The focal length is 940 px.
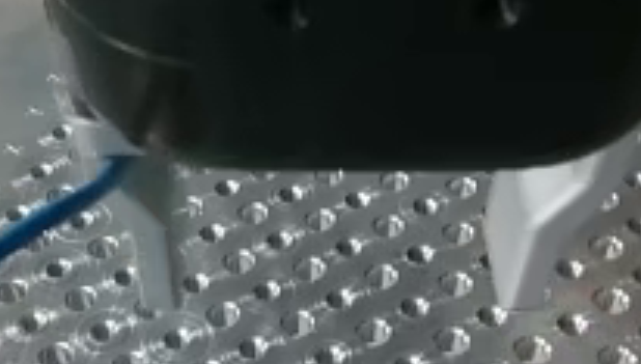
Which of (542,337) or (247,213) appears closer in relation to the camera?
(542,337)

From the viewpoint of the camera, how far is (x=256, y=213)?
0.921 ft

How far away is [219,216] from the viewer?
277mm

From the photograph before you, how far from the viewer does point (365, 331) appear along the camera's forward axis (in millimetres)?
245

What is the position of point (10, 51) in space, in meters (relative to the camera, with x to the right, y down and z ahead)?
(-0.113, -0.048, 0.344)

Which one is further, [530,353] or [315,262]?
[315,262]

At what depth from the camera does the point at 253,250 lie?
26.6cm

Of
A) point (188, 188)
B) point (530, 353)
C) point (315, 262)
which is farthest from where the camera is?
point (188, 188)

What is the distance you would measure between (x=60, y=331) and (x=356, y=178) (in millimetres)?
100

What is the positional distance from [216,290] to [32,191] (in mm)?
73

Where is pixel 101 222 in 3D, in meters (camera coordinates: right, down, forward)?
(-0.065, 0.012, 0.276)

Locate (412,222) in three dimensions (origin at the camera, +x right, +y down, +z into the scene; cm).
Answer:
(2.6, 1.2, 27.4)

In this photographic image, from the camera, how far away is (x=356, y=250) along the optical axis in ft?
0.881

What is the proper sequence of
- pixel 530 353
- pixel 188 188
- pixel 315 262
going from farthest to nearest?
pixel 188 188
pixel 315 262
pixel 530 353

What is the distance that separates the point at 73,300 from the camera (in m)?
0.254

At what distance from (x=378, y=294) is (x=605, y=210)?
0.074 m

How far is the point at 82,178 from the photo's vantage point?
290mm

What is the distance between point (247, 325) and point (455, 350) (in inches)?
2.12

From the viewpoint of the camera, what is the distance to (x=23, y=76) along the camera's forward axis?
0.332m

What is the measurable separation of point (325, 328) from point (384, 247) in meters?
0.034

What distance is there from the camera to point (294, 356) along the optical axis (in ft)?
0.775

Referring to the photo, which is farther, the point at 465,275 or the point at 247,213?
the point at 247,213

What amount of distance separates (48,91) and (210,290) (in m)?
0.113
